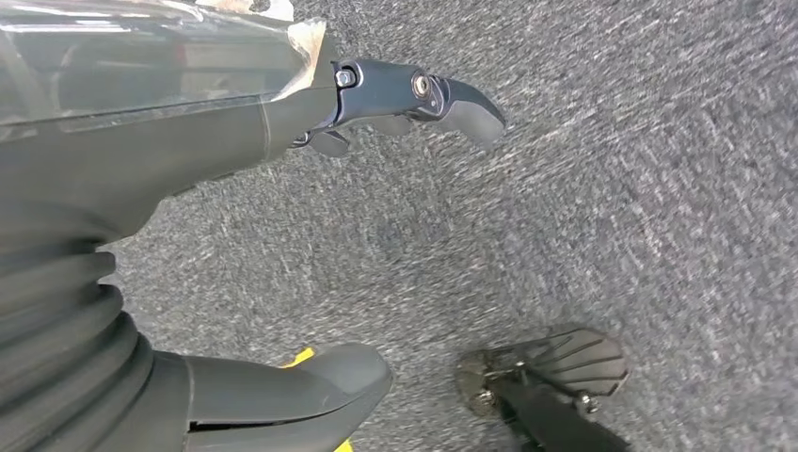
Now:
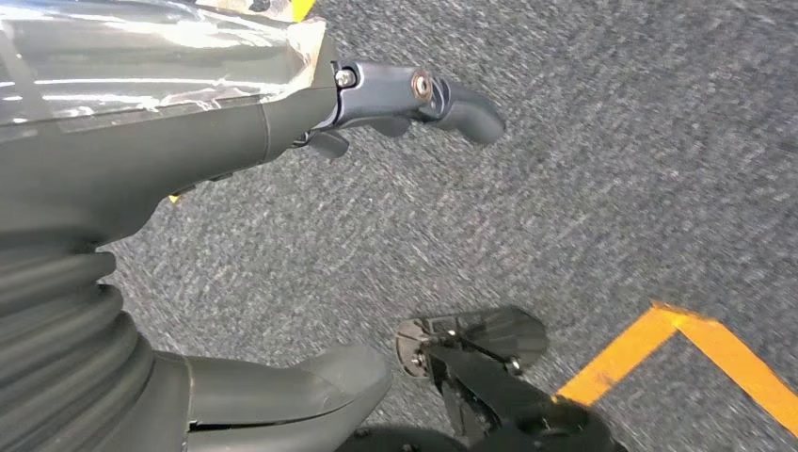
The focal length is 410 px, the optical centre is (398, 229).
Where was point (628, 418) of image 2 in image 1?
out of view
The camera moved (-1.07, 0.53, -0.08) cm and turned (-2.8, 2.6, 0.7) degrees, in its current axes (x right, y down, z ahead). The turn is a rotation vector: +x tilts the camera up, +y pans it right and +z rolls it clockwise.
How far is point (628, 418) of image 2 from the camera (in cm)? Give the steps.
Match in image 1: out of view, so can't triangulate
Estimated depth ≈ 46.8 cm
